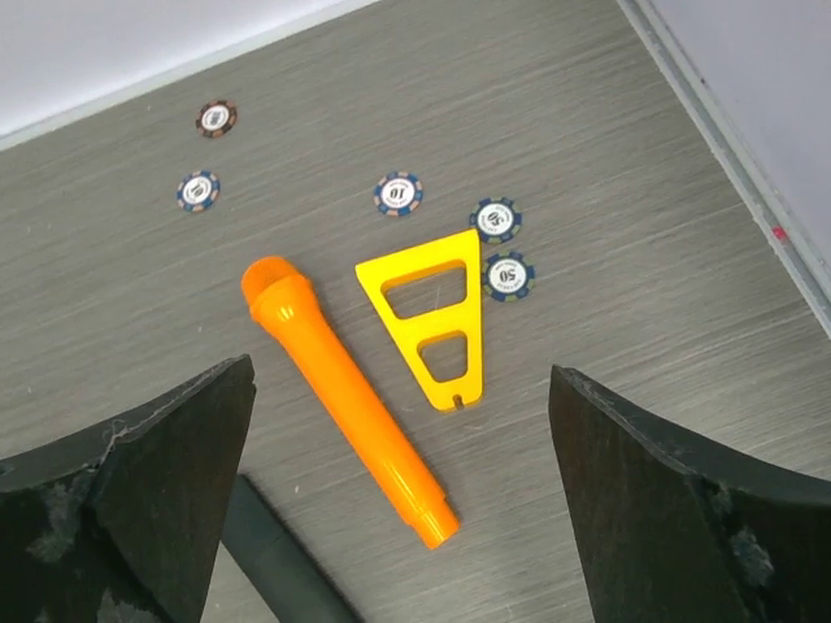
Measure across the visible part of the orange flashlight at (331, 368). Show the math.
Actual span ≈ 23.1 cm
Edge pixels: (254, 263), (453, 532)
Span in pixels = √((453 − 254)² + (532 − 263)²) = 335 px
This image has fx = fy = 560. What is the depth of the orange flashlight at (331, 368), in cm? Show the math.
Depth = focal length × actual span / span in pixels = 560 × 23.1 / 335 = 38.6 cm
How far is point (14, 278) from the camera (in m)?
0.503
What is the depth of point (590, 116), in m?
0.454
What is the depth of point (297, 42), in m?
0.538
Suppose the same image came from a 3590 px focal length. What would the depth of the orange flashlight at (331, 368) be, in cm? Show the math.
Depth = focal length × actual span / span in pixels = 3590 × 23.1 / 335 = 247.5 cm
